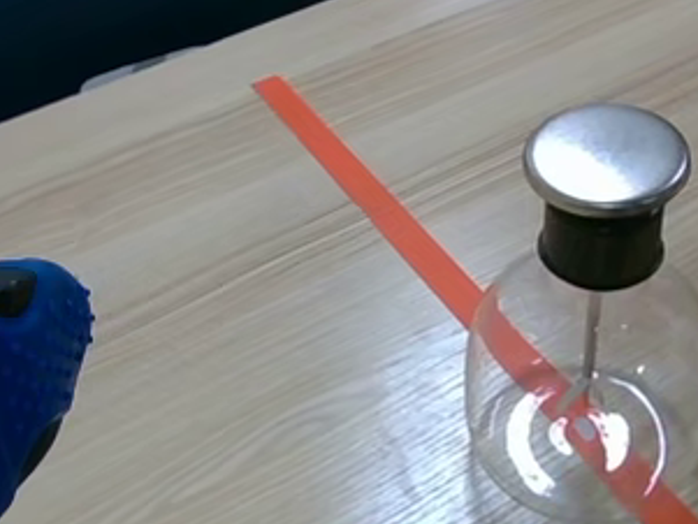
Input: Taking the spot at pixel (553,221) as the reference, how far behind it is the spot at pixel (328,376) in depth?
Output: Approximately 13.1cm.
Input: Checking: how far is the spot at pixel (553,221) from the spot at pixel (539,56)?
Output: Approximately 30.8cm.
Input: Out of the spot at pixel (555,376) and the spot at pixel (149,501), which is closer in?
Output: The spot at pixel (555,376).
Input: Distance, the spot at pixel (467,121) to the spot at pixel (550,45)?
Output: Approximately 9.2cm.
Input: Find the distance between the spot at pixel (328,376) and the spot at pixel (555,376).
Output: Approximately 13.1cm.
Input: depth of the spot at pixel (550,45)
Output: Approximately 57.0cm.
Input: Could you estimate how far the spot at pixel (467,121) is from the camera?
Output: Approximately 52.6cm.
